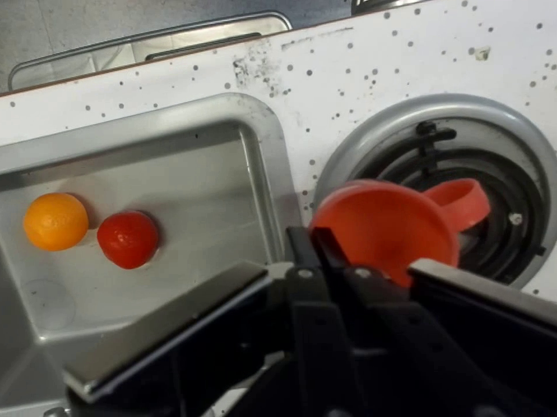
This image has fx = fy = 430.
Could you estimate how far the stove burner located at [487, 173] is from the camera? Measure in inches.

The camera is 9.2in from the stove burner located at [487, 173].

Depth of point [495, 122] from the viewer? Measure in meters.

The camera is 0.230m from point [495, 122].

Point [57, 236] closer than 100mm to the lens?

no

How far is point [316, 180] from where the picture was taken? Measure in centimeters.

Roughly 24.9cm from the viewpoint.

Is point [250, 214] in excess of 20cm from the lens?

yes

